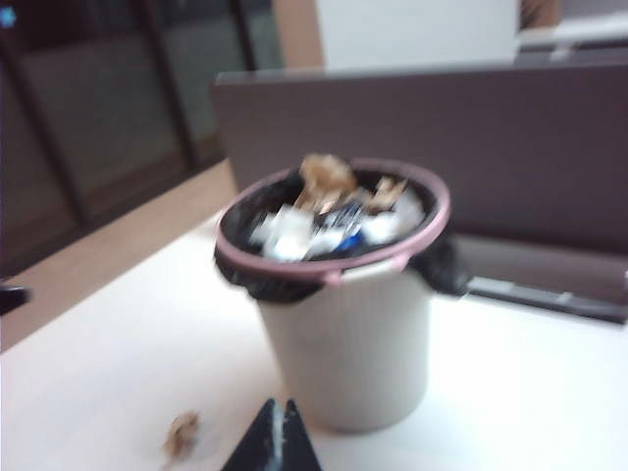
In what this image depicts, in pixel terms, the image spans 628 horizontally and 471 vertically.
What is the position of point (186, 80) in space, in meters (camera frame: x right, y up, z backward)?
(-1.125, 1.299, -3.800)

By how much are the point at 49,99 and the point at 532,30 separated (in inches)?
125.84

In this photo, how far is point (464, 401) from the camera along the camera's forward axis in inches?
21.26

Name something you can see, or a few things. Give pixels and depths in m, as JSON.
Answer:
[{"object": "full trash can", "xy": [343, 343], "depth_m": 0.436}, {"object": "table", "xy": [530, 393], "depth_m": 0.536}]

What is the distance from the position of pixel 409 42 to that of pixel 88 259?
7.375 feet

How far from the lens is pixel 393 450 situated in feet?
1.630

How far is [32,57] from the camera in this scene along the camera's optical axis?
9.156 feet

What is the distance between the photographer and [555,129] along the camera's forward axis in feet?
2.120

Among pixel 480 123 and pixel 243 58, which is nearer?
pixel 480 123

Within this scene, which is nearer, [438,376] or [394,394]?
[394,394]

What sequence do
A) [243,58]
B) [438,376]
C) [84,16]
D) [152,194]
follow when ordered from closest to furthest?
[438,376] → [84,16] → [152,194] → [243,58]

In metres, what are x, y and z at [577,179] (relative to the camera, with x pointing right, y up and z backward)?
(0.381, 0.081, -0.664)

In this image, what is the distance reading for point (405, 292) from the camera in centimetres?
42.0

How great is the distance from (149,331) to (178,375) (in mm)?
138

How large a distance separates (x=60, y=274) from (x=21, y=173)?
724 millimetres

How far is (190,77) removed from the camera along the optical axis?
3.835 meters

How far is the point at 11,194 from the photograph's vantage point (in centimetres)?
278.8

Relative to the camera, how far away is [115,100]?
330.4 centimetres
